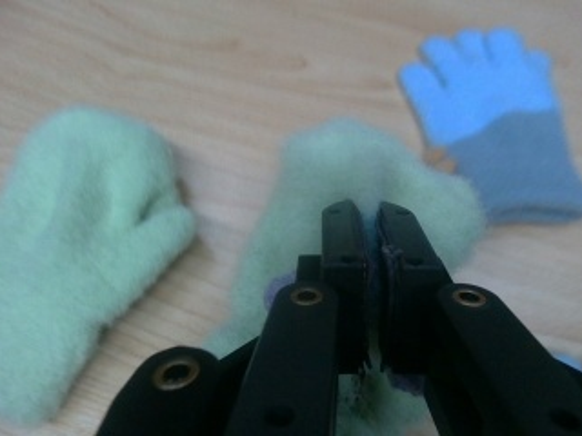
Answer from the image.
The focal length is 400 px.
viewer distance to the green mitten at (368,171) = 0.093 m
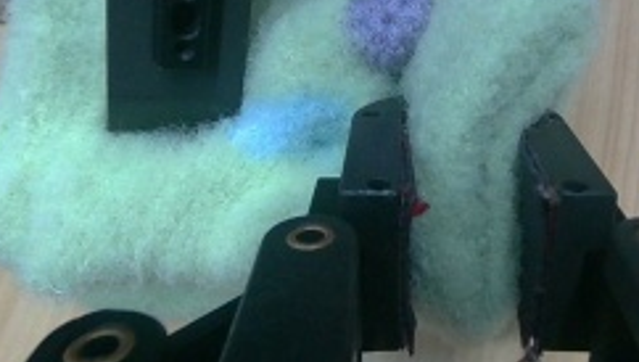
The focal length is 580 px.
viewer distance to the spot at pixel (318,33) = 0.103 m
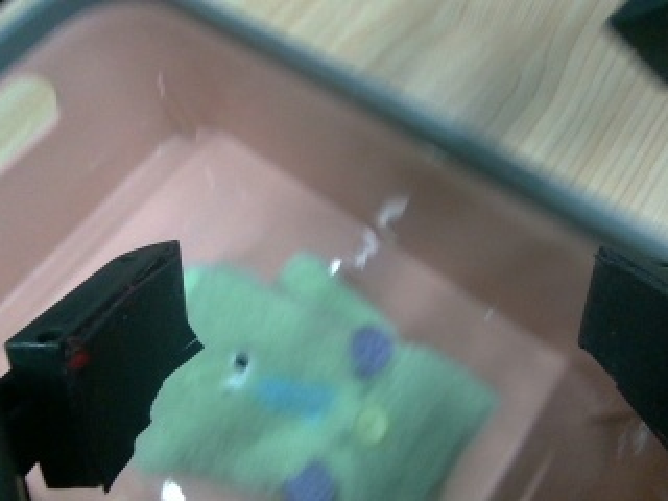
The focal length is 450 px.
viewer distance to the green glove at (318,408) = 0.143 m
